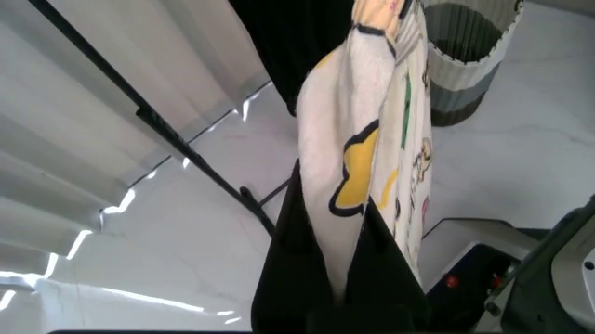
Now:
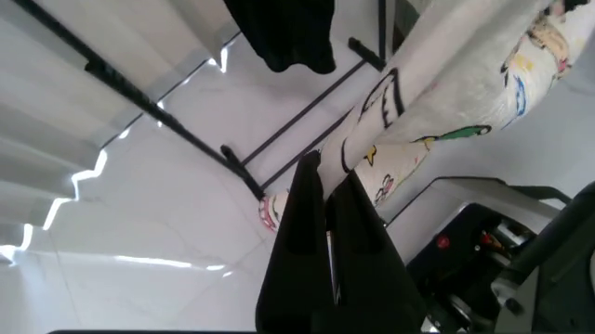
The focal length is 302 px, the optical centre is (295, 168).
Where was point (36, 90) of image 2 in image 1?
[83, 132]
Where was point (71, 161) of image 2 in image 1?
[101, 198]
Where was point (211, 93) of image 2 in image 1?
[233, 139]
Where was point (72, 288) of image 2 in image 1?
[86, 321]
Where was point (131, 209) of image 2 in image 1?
[151, 244]
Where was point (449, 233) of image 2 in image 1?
[457, 272]
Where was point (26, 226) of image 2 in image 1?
[52, 256]
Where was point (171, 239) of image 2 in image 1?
[187, 276]
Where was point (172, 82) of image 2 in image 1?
[199, 128]
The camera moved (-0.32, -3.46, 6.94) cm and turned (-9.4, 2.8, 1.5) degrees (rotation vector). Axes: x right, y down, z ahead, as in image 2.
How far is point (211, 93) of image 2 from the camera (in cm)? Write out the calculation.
Match in image 1: (233, 139)
Lens distortion: small
Corrected for the turn = (233, 139) rotated by (9.4, -2.8, -1.5) degrees = (214, 89)
Disparity in y = 89 - 93 = -4 px, too small to triangulate
Depth by eye ~ 144.1 cm
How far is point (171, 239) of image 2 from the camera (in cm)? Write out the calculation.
Match in image 1: (187, 276)
Lens distortion: small
Corrected for the turn = (187, 276) rotated by (9.4, -2.8, -1.5) degrees = (177, 227)
Disparity in y = 227 - 239 = -12 px
Pixels from centre = 227 - 168 = 59 px
Depth = (focal length * move down - pixels from centre * move ahead) / disparity = (302 * (-3.46) - 59 * 6.94) / (-12) = (-1044.92 - 409.46) / (-12) = -1454.38 / (-12) = 121.2 cm
